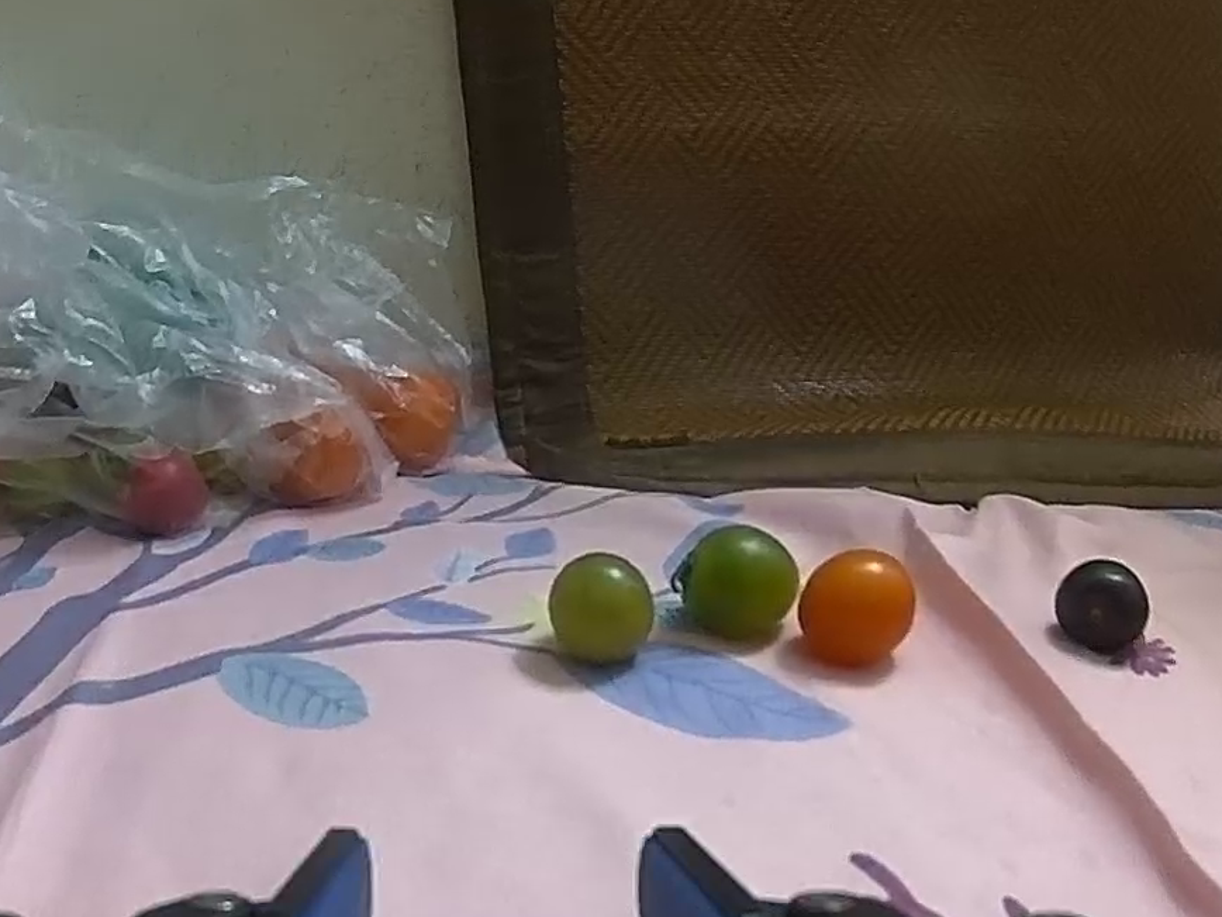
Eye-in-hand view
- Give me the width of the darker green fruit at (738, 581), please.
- 3.0 cm
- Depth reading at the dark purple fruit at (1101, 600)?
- 25.3 cm
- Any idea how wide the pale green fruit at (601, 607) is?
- 2.6 cm
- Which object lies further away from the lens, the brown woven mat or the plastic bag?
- The brown woven mat
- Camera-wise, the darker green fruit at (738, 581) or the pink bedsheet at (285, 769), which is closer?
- The pink bedsheet
